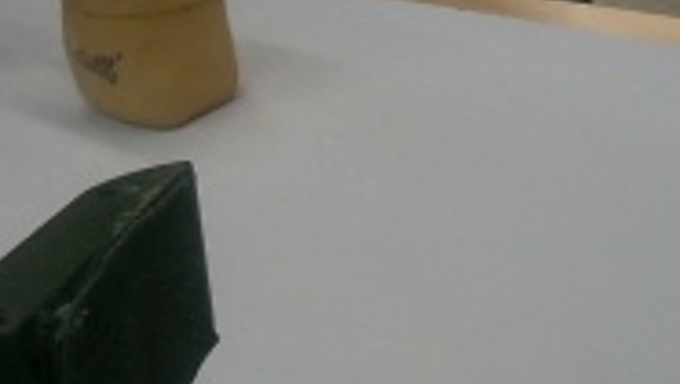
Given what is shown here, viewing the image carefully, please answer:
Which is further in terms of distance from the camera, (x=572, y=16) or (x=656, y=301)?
(x=572, y=16)

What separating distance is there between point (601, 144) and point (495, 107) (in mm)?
63

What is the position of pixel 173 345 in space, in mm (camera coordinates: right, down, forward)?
(-19, 18, 95)

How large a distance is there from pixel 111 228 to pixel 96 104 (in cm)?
35.2

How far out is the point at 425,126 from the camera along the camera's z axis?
14.96 inches

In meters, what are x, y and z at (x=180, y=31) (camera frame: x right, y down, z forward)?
(-0.072, -0.075, 0.390)

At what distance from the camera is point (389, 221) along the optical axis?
1.027 ft

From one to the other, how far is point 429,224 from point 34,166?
194mm

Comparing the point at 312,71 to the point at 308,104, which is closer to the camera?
the point at 308,104

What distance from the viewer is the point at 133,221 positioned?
8.8 centimetres

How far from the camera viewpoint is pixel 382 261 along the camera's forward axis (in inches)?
11.48

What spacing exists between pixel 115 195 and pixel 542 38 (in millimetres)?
404

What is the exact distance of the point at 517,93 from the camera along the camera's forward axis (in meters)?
0.400

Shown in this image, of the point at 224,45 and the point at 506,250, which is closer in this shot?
the point at 506,250

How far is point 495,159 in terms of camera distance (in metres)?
0.346

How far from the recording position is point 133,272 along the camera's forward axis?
0.086m

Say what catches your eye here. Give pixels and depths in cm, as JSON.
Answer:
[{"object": "pot", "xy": [148, 42], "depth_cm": 38.7}]

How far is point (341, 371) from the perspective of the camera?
24.5 cm
